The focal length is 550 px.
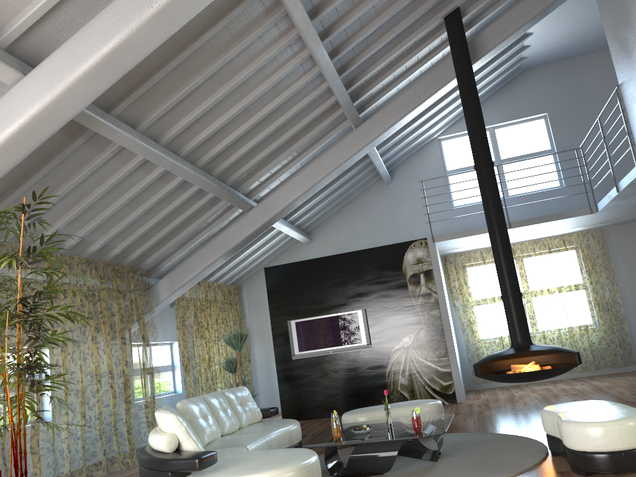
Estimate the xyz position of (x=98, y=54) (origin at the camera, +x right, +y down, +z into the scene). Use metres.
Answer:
(-1.50, -1.26, 3.77)

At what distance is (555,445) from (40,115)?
451cm

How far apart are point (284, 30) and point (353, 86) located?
185 centimetres

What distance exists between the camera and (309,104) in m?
7.11

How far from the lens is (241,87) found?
5.98 metres

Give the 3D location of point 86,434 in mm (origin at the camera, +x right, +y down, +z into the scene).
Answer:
(-4088, 3462, 9732)

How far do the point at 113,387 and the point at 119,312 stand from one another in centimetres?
242

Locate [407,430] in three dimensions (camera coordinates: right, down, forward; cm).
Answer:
(75, 160, 461)

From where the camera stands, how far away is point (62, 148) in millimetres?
5118

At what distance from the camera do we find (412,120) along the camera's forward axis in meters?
9.61

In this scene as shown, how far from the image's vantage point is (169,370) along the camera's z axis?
10.0 m

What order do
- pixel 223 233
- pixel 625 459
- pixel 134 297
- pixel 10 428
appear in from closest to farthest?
pixel 625 459 < pixel 10 428 < pixel 223 233 < pixel 134 297

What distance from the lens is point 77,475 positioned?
9.09 metres

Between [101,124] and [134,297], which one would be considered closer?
[101,124]

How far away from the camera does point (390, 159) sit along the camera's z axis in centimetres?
1049

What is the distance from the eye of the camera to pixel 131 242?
7.28m

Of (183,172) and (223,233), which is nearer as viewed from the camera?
(183,172)

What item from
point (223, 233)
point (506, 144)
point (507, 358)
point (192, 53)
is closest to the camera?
point (192, 53)

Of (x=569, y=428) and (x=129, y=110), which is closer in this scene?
(x=569, y=428)

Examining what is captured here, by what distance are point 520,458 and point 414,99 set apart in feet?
16.3

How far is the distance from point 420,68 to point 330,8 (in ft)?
8.85

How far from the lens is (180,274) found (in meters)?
8.19

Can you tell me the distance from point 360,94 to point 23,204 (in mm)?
4877
